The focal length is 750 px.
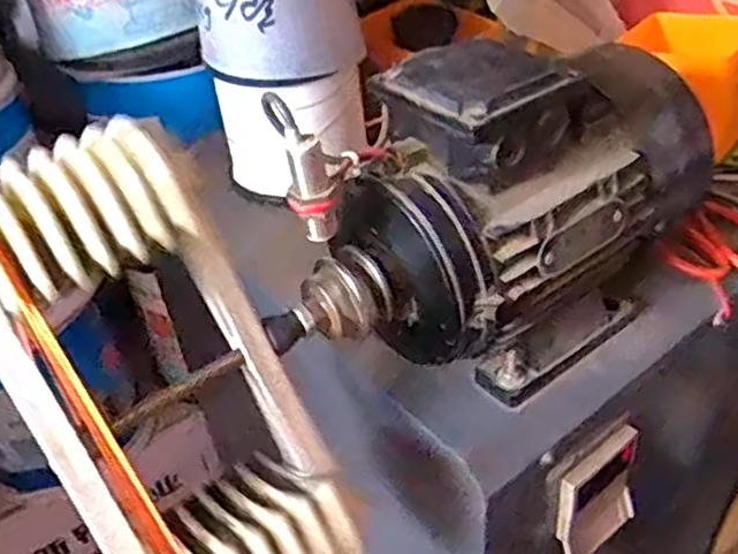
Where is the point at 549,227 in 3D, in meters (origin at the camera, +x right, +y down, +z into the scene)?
(0.100, -0.027, 0.412)

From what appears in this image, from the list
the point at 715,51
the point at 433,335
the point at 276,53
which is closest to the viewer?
the point at 433,335

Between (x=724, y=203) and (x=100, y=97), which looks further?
(x=100, y=97)

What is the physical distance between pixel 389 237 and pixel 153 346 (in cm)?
23.7

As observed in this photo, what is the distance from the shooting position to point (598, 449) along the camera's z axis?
0.505 metres

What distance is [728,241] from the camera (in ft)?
1.786

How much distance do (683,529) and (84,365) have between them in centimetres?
76.3

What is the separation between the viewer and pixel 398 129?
42.3 cm

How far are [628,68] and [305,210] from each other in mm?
229

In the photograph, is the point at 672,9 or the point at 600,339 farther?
the point at 672,9

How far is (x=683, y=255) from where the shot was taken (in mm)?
533

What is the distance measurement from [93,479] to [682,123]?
0.392 meters

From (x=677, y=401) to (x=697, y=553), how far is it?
0.214 metres

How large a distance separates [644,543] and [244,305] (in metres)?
0.761

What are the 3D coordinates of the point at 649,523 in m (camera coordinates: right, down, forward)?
(0.362, 0.317, 0.939)

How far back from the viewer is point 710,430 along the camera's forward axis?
88.8 centimetres

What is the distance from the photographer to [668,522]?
0.932 meters

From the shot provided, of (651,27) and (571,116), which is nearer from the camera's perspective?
(571,116)

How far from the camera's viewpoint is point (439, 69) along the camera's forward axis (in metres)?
0.415

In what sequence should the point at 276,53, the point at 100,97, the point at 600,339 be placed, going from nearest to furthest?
the point at 600,339 < the point at 276,53 < the point at 100,97

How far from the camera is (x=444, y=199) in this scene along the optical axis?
403 mm

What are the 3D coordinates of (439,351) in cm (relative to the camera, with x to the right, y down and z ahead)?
(4.1, 4.3, 42.9)

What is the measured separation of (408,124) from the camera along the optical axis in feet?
1.362
